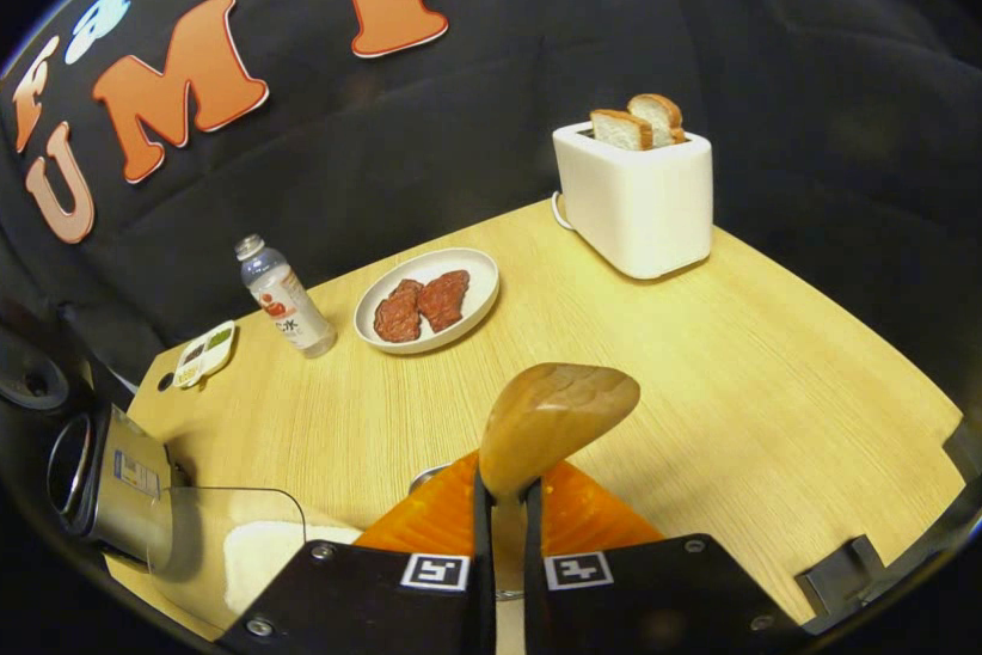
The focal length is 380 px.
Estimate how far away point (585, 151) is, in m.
0.381
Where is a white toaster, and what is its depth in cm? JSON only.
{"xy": [634, 193], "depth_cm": 33.6}
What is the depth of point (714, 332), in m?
0.322
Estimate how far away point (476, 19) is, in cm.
50.2
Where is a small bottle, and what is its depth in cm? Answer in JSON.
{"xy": [274, 285], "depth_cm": 41.9}
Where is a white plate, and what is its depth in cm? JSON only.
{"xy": [433, 264], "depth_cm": 57.4}
